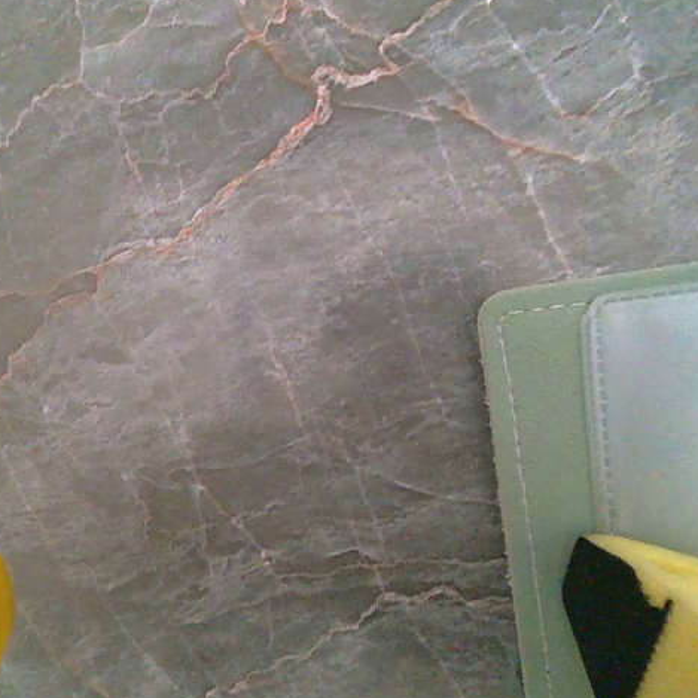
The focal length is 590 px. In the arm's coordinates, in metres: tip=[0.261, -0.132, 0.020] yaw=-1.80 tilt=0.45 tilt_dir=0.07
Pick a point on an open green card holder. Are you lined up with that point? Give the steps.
Open green card holder: at (540, 441)
Going straight down, the gripper lands at: (297, 541)
Gap right in the picture ≈ 0.042 m
Gap up in the picture ≈ 0.019 m
Picture right, in the arm's axes = (cos(yaw), sin(yaw)) = (cos(-1.80), sin(-1.80)) = (-0.227, -0.974)
Picture up, in the arm's axes = (-sin(yaw), cos(yaw)) = (0.974, -0.227)
Move = gap right × picture right + gap up × picture up = 0.042 × (-0.227, -0.974) + 0.019 × (0.974, -0.227) = (0.009, -0.045) m
Goal = tip + move = (0.261, -0.132) + (0.009, -0.045) = (0.270, -0.177) m
Distance to move = √(0.009² + (-0.045)²) = 0.046 m
Lined up (within 0.02 m)? 0.046 ≥ 0.02, so no
